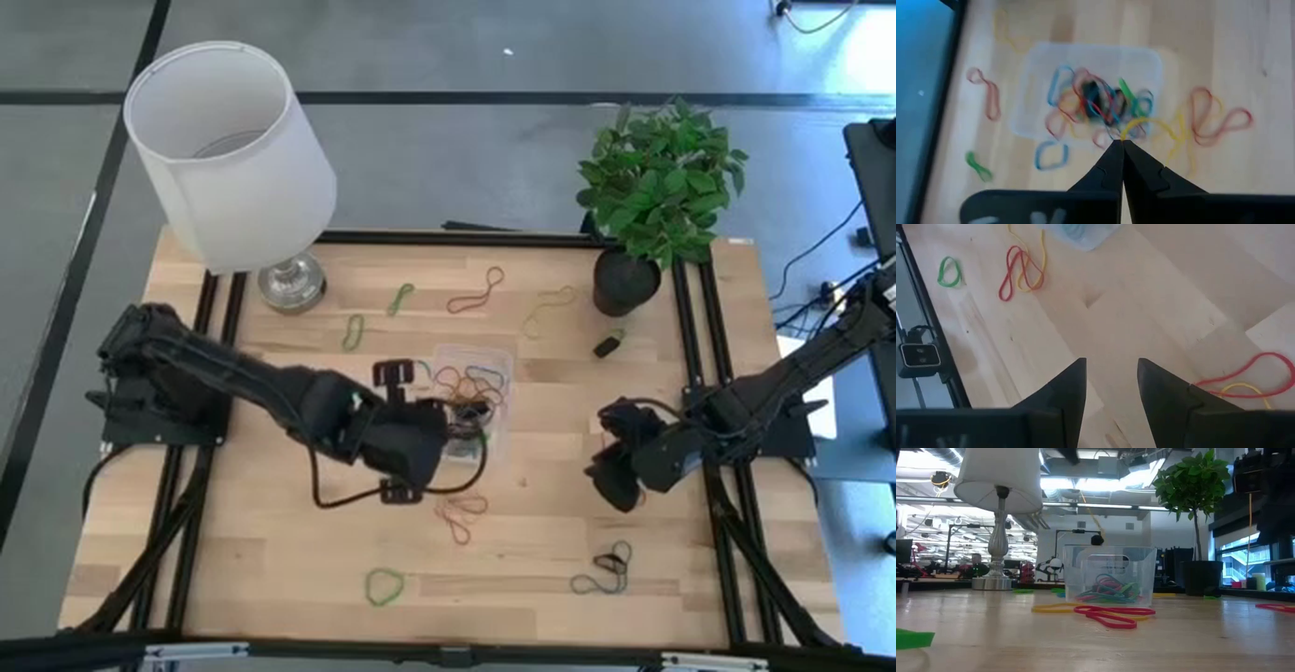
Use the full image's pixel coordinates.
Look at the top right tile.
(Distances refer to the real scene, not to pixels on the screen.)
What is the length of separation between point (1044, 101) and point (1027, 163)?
0.381 ft

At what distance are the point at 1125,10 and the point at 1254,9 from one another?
18.8 centimetres

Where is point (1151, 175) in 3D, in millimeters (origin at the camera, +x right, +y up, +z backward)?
(18, -20, -67)

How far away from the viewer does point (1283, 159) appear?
0.25 metres

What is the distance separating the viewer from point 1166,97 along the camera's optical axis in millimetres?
304

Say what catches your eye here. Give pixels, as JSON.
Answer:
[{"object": "yellow rubber band", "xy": [1143, 119]}, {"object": "clear bin", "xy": [1089, 87]}]

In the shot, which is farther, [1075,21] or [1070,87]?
[1075,21]

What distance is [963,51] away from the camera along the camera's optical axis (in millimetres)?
452

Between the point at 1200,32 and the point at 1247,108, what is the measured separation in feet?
0.43

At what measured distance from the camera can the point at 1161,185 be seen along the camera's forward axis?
60 mm

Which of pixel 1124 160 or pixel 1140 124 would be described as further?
pixel 1140 124

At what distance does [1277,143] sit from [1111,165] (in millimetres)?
287

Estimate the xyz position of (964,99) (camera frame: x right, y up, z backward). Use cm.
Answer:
(-28.2, 3.2, -42.7)

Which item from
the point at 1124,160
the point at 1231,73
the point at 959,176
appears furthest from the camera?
the point at 959,176

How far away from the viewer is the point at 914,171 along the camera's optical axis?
0.42 metres

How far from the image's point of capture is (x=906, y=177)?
42.6 centimetres

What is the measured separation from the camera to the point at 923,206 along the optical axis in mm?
414

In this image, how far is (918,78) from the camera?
47.0 cm
